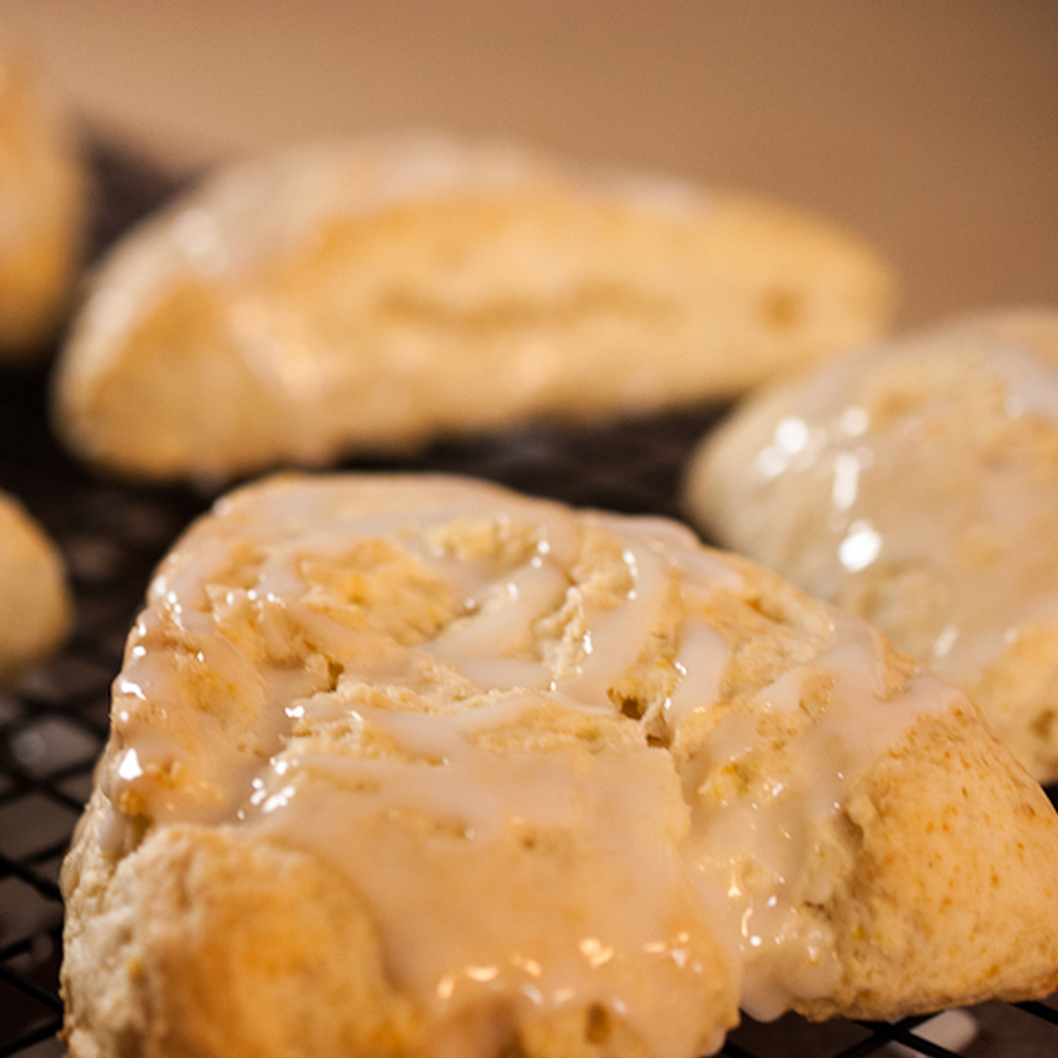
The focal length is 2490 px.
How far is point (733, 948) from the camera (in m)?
0.240
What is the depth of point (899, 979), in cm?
24.7
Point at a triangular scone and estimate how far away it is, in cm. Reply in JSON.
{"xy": [512, 822], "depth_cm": 23.6}
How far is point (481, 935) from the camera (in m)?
0.228
